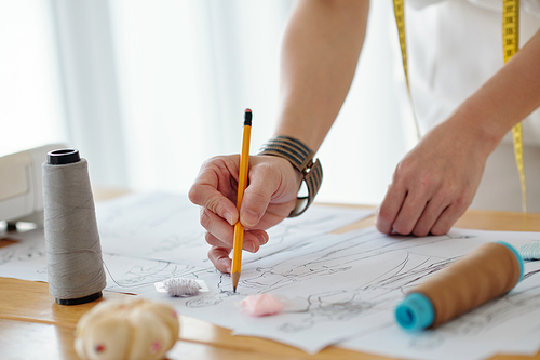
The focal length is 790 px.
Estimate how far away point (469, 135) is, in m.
0.84
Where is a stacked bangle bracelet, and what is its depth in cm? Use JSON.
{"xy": [299, 164], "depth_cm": 86.6}
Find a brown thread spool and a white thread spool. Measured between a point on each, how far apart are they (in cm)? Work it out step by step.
Brown thread spool: at (461, 287), depth ~ 61.9 cm
White thread spool: at (71, 230), depth ~ 69.2 cm
Gap in the image plane ~ 32.5 cm
Depth gap = 69.2 - 61.9 = 7.3 cm
Total distance = sqrt(gap in the image plane**2 + depth gap**2) = sqrt(32.5**2 + 7.3**2) = 33.3 cm
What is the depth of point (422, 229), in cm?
83.8
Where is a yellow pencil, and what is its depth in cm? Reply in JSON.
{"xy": [240, 196], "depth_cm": 77.2}
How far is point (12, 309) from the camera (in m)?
0.72
